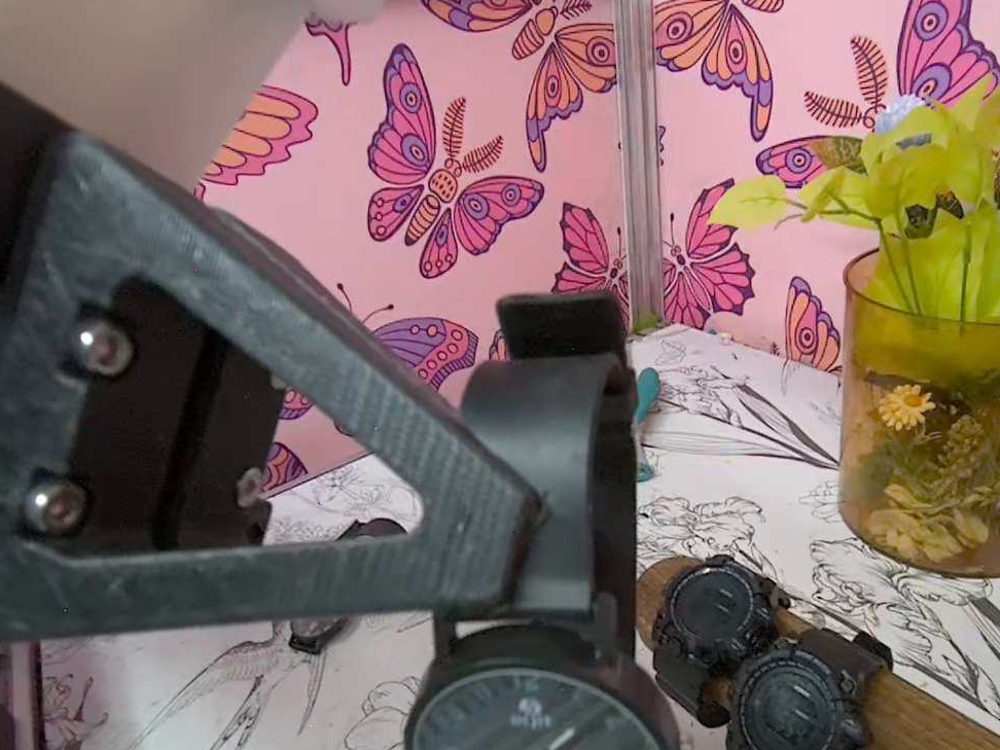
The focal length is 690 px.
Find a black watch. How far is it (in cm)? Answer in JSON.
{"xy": [719, 605], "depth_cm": 31.5}
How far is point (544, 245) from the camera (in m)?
0.820
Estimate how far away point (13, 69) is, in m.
0.103
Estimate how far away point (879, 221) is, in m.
0.398
